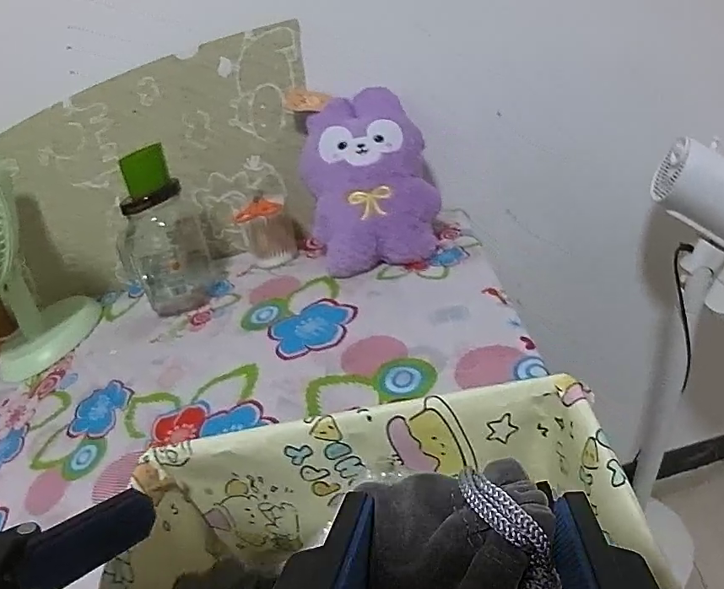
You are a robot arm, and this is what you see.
Query: Between the point at (307, 283) and the point at (629, 197), what's closest to the camera?
Result: The point at (307, 283).
Query: Between the point at (83, 124) and the point at (421, 391), what's closest to the camera?
Result: The point at (421, 391).
Query: Between the point at (218, 42) and the point at (191, 534), what's closest to the camera?
Result: The point at (191, 534).
Query: Range to the point at (72, 379)?
Result: 512 mm.
Query: Taking depth into account, what's the distance between the point at (421, 391) and the point at (83, 124)?
Result: 573 mm.
